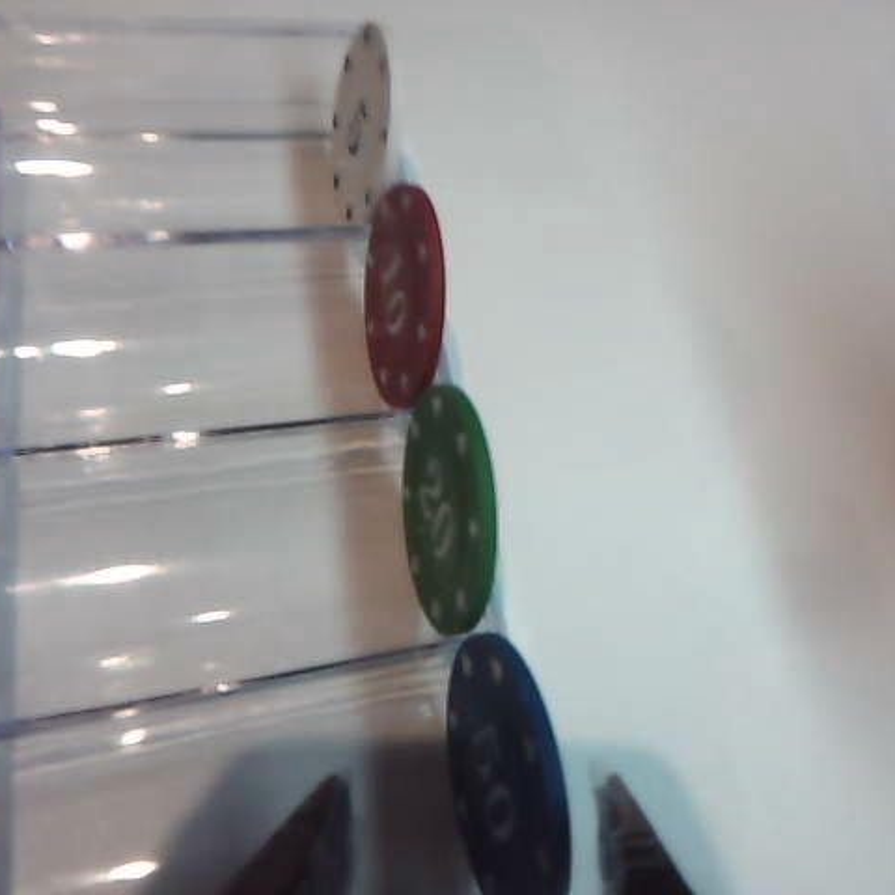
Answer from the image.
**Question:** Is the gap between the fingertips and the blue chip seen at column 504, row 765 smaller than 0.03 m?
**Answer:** Yes.

